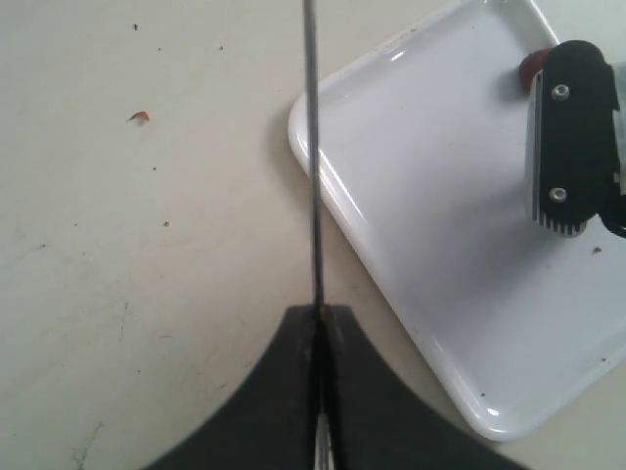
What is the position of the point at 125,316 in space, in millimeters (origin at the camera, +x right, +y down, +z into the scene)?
(-110, 62, 288)

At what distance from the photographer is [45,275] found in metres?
0.284

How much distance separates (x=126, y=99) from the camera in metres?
0.295

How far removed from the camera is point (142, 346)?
289 millimetres

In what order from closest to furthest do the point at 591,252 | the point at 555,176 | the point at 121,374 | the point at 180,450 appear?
the point at 180,450 < the point at 555,176 < the point at 121,374 < the point at 591,252

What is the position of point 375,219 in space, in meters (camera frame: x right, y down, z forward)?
(0.041, 0.004, 0.310)

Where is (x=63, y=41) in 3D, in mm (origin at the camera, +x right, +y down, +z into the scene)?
(-149, -103, 292)

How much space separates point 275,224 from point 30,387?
0.552ft

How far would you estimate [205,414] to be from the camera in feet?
0.955

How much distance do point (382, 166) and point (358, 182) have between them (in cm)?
1.9

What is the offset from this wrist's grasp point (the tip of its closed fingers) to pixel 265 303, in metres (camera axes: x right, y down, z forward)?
(-0.030, 0.024, 0.180)

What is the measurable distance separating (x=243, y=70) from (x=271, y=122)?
3.7 cm

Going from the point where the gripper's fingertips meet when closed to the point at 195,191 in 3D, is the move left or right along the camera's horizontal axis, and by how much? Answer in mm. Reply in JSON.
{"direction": "left", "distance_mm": 73}

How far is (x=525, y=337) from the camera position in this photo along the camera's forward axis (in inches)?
12.56

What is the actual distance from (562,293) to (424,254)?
98 mm

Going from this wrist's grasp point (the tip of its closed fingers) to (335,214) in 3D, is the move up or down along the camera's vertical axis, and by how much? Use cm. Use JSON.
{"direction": "up", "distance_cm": 3.1}

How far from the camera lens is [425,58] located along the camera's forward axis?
321mm

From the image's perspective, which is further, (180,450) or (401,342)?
(401,342)

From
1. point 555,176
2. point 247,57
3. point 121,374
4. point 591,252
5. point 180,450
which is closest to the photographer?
point 180,450

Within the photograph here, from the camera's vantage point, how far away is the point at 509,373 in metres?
0.316

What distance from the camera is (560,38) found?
0.338 m

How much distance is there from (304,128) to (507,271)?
163 mm

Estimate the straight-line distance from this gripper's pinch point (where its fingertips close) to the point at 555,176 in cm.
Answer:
13.6

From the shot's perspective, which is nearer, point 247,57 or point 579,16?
point 247,57

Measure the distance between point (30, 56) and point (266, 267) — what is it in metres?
0.189

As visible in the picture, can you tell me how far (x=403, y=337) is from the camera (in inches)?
12.20

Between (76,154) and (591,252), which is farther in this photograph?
(591,252)
